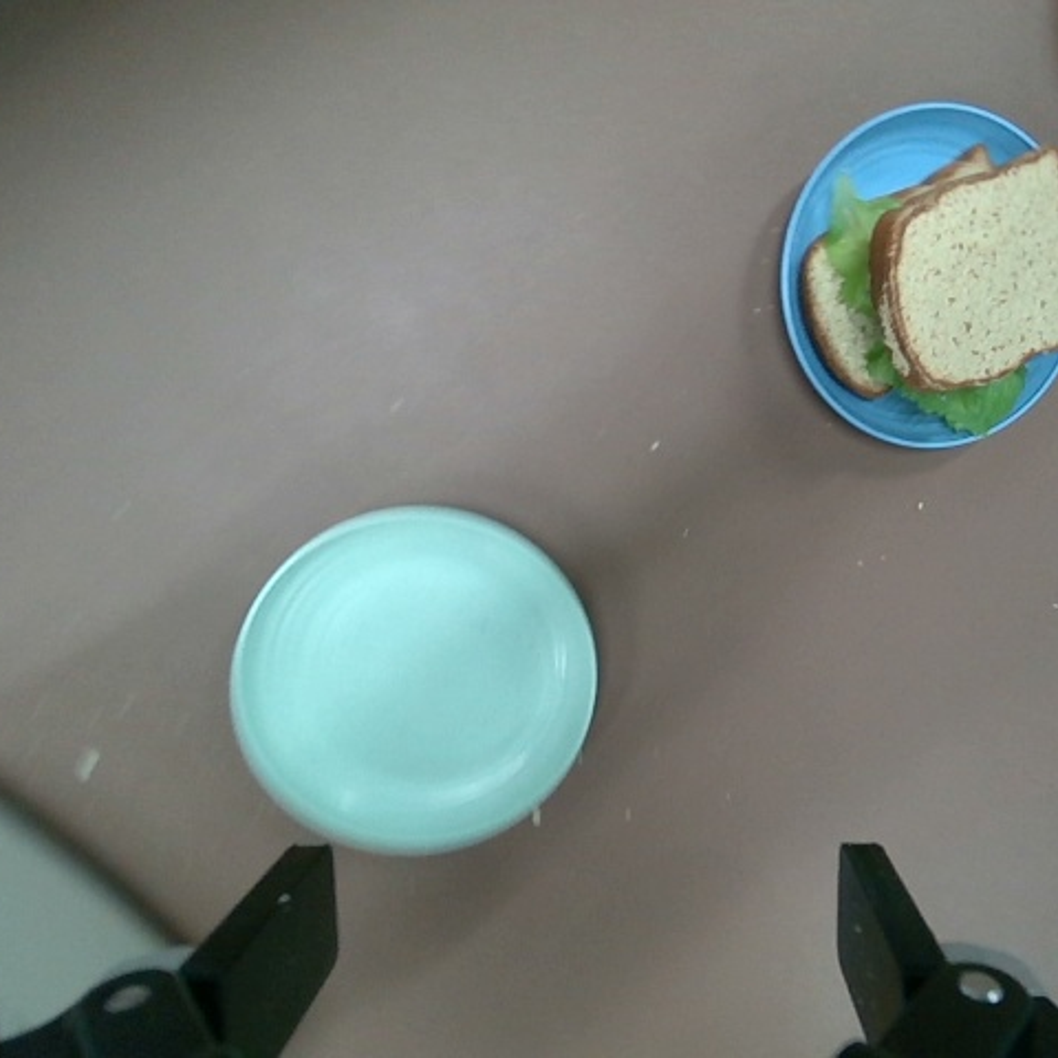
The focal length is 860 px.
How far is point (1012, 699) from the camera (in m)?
0.588
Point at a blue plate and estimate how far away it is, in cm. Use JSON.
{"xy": [904, 144], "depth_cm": 50.6}
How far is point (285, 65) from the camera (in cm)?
43.9
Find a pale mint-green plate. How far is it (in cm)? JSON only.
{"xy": [413, 671], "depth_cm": 49.5}
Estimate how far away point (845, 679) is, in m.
0.560
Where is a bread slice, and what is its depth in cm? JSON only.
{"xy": [973, 270], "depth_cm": 46.3}
